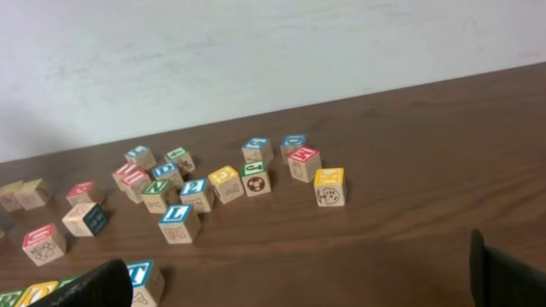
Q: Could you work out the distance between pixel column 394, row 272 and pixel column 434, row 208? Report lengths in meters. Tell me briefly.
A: About 0.090 metres.
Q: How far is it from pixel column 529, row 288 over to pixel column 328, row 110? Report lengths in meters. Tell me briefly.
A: 0.527 metres or so.
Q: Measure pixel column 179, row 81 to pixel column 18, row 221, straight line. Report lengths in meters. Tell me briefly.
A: Around 0.319 metres.
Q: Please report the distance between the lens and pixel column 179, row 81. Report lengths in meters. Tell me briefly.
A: 0.609 metres.
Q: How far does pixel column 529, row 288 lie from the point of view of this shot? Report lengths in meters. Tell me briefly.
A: Looks like 0.067 metres.
